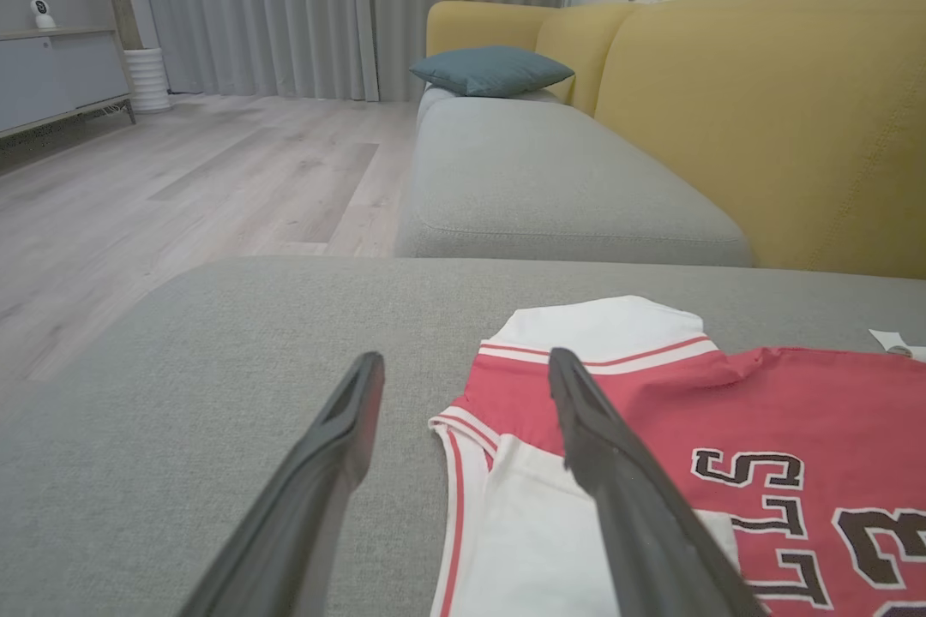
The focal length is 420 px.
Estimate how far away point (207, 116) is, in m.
2.62
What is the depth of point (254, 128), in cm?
239.6
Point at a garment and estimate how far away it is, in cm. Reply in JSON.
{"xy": [831, 444], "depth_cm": 25.1}
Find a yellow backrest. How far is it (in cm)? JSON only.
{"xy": [820, 105], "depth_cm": 57.3}
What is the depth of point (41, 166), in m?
1.71
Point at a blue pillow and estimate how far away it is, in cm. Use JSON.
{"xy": [503, 71], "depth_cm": 150.3}
